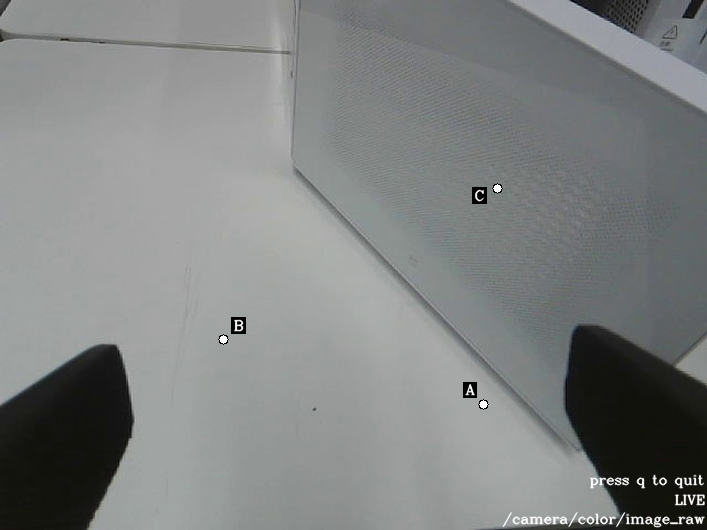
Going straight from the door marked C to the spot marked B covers 8.8 inches.
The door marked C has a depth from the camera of 12.5 inches.
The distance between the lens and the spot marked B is 15.9 inches.
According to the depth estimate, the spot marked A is 15.1 inches from the camera.
